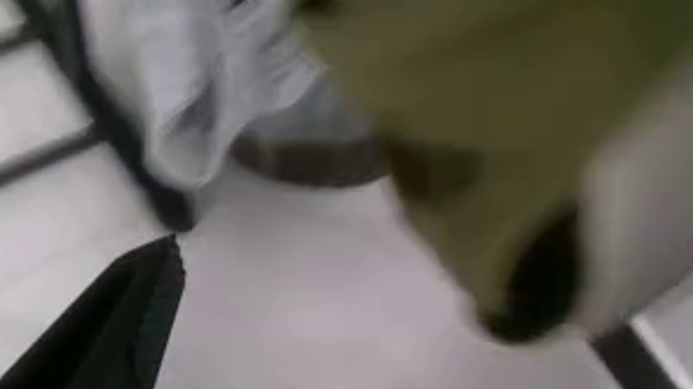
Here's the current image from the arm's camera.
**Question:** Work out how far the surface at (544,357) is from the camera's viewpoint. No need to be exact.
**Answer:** roughly 34 inches

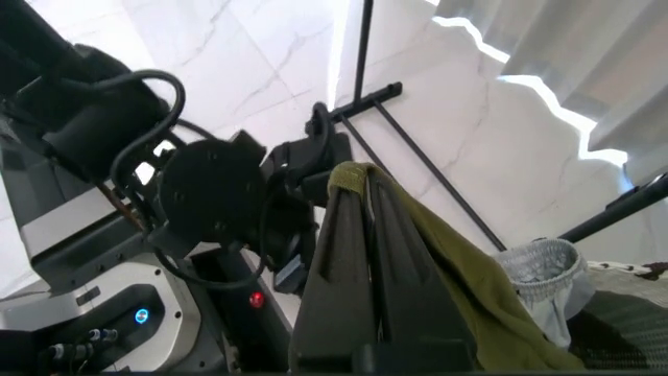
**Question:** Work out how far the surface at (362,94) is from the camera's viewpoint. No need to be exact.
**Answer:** roughly 50 inches

